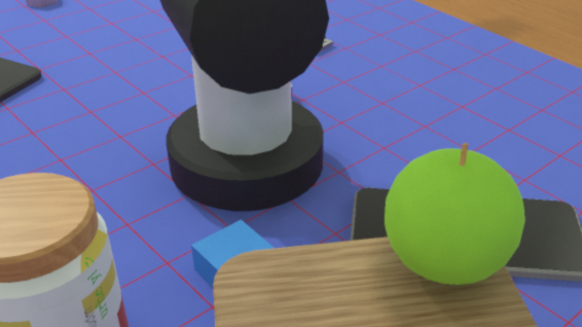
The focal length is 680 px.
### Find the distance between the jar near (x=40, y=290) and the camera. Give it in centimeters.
31.0 cm

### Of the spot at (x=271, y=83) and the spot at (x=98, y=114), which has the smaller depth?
The spot at (x=271, y=83)

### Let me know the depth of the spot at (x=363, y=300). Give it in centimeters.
30.3 cm

